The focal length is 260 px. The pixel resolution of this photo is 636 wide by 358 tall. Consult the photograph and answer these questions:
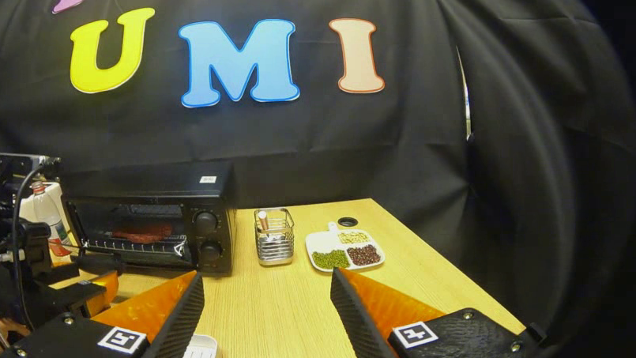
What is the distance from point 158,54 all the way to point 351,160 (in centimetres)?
68.9

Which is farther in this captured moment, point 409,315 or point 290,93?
point 290,93

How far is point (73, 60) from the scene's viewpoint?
1.394ft

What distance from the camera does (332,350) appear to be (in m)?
0.269

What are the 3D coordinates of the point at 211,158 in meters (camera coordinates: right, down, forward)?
(-0.298, -0.065, 0.666)

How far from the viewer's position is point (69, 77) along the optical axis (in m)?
0.439

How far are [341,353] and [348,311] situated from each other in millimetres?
242

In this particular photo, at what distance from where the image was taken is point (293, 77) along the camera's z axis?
0.666 m

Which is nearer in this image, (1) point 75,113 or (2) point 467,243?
(1) point 75,113

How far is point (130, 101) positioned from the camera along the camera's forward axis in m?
0.552

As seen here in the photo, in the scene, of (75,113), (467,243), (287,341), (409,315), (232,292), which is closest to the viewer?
(409,315)

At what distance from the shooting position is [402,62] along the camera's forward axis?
0.737 meters

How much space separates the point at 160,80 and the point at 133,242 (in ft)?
1.680

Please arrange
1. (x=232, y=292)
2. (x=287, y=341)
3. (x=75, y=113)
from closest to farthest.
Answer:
(x=287, y=341)
(x=232, y=292)
(x=75, y=113)

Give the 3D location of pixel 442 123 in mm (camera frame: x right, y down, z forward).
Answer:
(435, -202, 777)

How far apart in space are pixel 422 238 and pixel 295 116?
647 millimetres

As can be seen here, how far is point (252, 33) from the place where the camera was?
0.598m

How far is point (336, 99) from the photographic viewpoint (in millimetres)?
715

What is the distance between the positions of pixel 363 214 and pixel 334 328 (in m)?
0.430

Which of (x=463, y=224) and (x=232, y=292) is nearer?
(x=232, y=292)

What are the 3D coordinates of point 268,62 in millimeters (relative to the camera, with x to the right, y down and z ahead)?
(-125, -373, 634)

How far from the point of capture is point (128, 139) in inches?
22.89

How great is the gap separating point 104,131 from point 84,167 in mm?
159
